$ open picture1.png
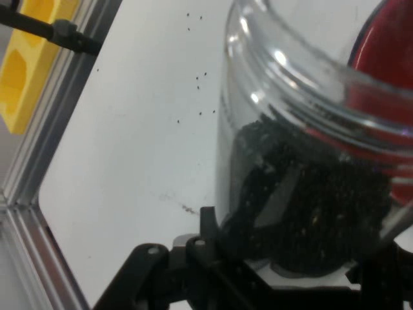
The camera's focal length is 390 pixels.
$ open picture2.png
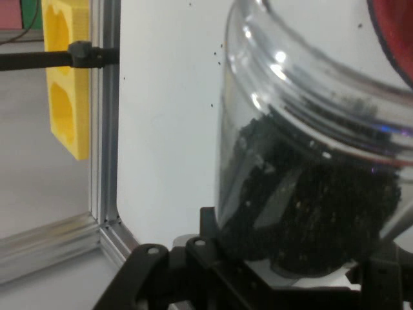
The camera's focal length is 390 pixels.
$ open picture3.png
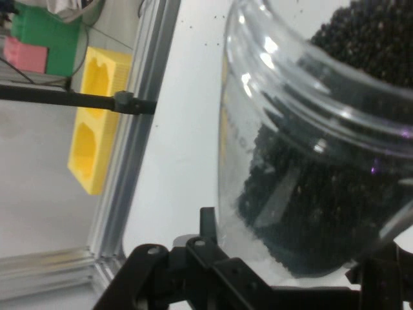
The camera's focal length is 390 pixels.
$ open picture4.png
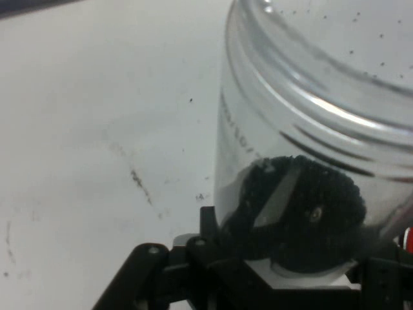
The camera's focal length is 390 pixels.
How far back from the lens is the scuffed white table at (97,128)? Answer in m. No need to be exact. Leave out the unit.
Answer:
0.38
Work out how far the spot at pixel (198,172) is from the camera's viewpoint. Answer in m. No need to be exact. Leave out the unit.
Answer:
0.34
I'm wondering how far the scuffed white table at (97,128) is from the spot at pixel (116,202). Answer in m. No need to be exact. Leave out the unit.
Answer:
0.08
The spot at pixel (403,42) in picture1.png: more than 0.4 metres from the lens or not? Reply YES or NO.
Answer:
NO.
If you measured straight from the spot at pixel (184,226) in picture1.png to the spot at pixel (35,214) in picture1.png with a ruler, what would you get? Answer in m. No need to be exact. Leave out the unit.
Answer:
0.46
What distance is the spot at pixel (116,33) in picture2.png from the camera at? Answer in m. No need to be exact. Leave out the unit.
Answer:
0.64
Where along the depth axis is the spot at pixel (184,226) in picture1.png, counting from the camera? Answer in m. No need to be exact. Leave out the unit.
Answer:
0.41
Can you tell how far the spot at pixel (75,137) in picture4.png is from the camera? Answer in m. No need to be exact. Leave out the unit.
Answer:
0.38
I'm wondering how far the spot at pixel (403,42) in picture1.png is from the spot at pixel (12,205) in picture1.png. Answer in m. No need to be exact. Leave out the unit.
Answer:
0.73
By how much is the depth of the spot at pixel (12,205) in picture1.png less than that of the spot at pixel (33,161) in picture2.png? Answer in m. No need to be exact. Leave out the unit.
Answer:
0.27
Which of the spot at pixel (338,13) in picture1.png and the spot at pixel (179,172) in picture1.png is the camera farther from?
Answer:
spot at pixel (179,172) in picture1.png
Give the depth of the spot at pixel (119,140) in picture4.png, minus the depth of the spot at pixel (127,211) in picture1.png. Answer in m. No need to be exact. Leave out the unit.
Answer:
-0.11
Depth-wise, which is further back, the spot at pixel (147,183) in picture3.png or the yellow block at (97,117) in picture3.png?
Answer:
yellow block at (97,117) in picture3.png
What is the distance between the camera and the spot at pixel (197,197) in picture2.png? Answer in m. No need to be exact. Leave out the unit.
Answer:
0.46
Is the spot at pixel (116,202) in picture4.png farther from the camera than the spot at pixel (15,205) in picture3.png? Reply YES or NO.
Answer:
NO.
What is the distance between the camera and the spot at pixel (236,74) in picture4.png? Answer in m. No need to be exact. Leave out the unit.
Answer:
0.39
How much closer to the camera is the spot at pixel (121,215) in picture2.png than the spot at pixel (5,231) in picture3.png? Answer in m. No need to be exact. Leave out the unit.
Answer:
0.28
